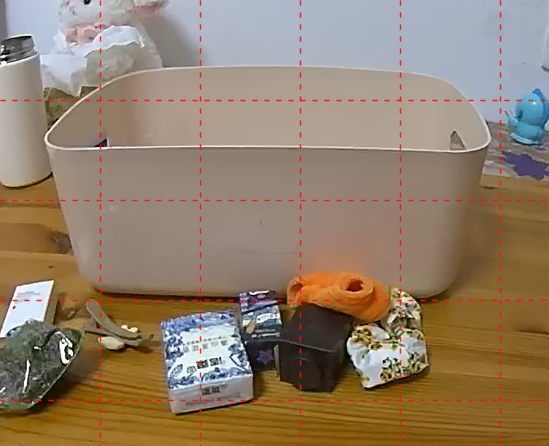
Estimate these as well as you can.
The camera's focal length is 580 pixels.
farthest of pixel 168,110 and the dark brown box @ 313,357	pixel 168,110
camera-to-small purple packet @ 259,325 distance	13.7 inches
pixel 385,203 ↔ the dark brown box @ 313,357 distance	4.0 inches
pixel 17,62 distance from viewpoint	21.4 inches
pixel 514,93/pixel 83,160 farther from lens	pixel 514,93
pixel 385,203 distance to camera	13.8 inches
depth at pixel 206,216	14.3 inches
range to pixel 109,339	14.3 inches
